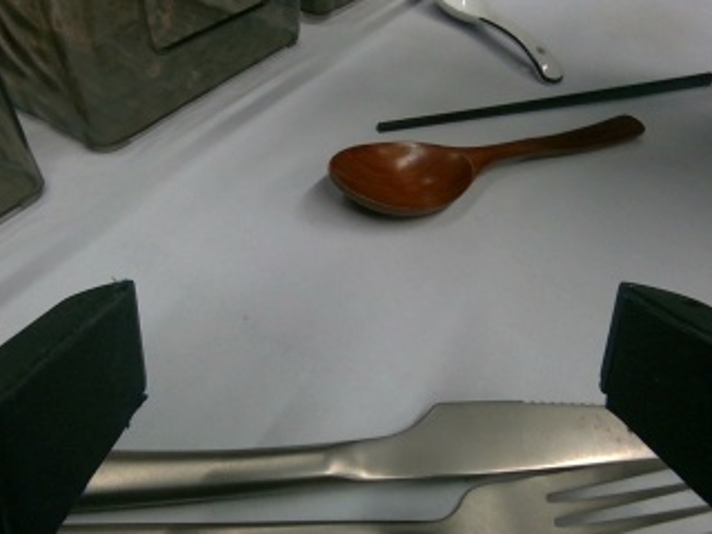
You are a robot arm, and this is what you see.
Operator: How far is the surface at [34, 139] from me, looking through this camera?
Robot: 7.8 in
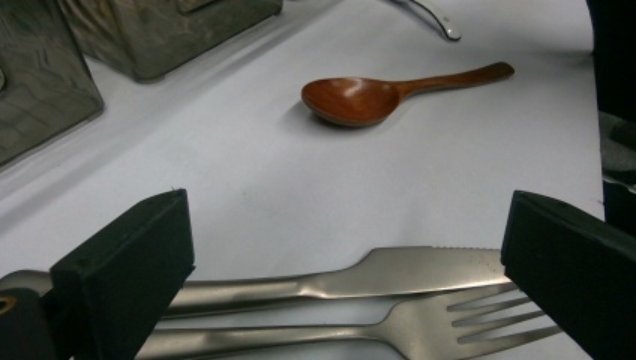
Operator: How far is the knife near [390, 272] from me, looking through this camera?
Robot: 5.3 in
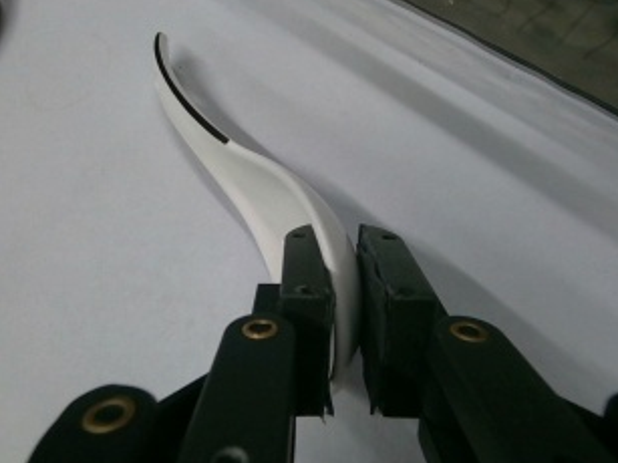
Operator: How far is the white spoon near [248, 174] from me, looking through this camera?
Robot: 4.6 in
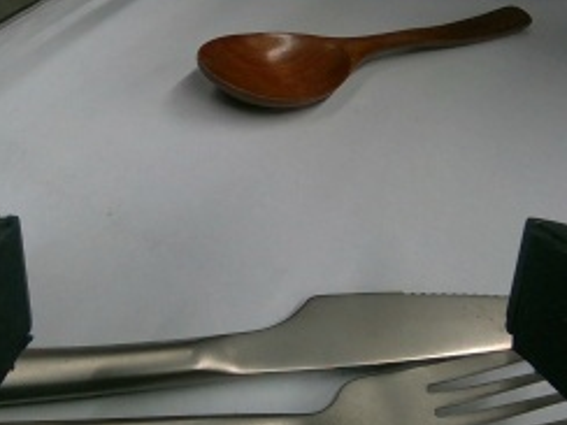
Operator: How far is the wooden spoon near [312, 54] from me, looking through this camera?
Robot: 7.8 in
